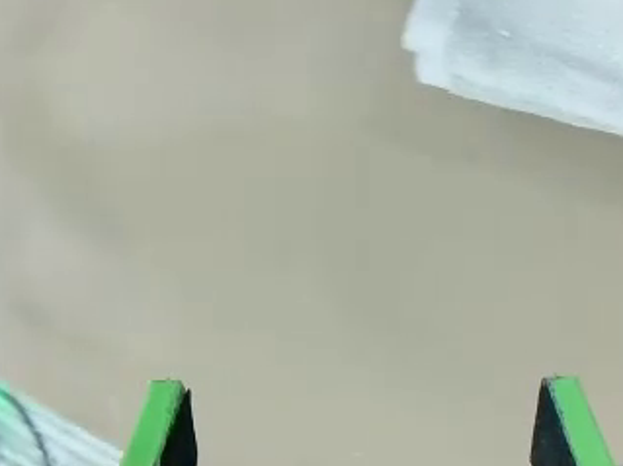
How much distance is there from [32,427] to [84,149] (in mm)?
510

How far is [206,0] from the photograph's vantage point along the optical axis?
1.584 feet

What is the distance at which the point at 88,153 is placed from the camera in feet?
1.846

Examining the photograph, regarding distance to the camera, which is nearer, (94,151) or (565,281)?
(565,281)

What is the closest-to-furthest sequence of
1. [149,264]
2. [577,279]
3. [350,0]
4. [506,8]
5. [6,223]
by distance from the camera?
[506,8] → [577,279] → [350,0] → [149,264] → [6,223]

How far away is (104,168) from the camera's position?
0.557 meters

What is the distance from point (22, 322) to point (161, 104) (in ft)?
0.921

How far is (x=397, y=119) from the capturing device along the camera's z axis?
43.3cm

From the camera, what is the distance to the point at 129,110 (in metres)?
0.533

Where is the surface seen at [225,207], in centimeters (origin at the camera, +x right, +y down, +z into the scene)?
(-6.2, -1.8, 50.6)

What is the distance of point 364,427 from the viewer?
19.06 inches

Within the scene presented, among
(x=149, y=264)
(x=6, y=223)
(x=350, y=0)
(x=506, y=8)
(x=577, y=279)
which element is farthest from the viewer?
(x=6, y=223)

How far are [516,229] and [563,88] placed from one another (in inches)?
4.25

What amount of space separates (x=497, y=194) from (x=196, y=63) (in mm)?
234

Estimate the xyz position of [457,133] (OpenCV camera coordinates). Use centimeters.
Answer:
(8.8, -6.0, 41.7)

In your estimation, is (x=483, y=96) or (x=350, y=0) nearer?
(x=483, y=96)

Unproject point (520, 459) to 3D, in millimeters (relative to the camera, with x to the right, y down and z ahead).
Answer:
(135, 149, 432)

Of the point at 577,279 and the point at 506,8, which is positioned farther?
the point at 577,279

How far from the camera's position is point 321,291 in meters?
0.481

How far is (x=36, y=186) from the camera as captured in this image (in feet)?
1.973

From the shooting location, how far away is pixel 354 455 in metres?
0.492

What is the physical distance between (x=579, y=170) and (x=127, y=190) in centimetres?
34.1

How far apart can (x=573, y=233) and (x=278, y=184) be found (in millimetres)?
199
